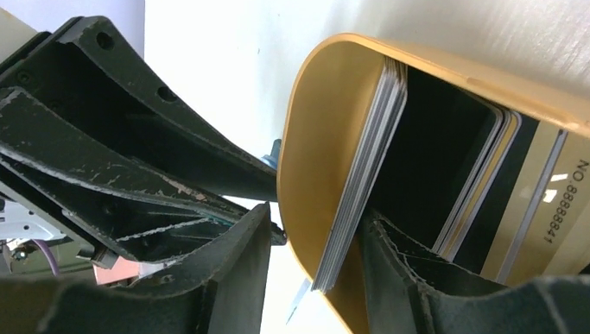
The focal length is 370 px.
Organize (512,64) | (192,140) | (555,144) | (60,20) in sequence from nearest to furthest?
(555,144)
(512,64)
(192,140)
(60,20)

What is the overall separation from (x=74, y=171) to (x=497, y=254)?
14.9cm

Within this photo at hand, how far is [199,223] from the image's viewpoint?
0.18 m

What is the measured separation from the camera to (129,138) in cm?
19.0

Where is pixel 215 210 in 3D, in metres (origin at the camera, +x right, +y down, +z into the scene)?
(-0.034, 0.019, 0.163)

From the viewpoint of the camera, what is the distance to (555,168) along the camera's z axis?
94mm

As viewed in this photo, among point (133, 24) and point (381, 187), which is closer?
point (381, 187)

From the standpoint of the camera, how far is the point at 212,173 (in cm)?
19.6

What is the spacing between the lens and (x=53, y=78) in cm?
15.9

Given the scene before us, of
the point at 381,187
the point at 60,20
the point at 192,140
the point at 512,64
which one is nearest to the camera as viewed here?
the point at 512,64

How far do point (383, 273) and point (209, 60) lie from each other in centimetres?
35.2

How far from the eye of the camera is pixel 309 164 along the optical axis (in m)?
0.18

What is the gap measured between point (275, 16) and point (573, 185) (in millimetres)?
221

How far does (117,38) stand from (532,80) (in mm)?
166

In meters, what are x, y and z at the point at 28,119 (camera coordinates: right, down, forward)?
(-0.094, -0.017, 0.137)

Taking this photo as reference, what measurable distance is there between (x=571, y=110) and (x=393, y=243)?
5.1 cm

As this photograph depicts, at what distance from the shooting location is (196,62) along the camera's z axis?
1.419ft

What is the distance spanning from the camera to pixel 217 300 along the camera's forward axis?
6.7 centimetres

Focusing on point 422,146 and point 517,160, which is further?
point 422,146

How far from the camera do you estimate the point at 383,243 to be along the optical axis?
0.10 metres

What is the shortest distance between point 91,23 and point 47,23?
62.1 cm

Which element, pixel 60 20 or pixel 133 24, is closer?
pixel 60 20

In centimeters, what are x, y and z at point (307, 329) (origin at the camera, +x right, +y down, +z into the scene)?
(0.8, 10.1, 23.2)
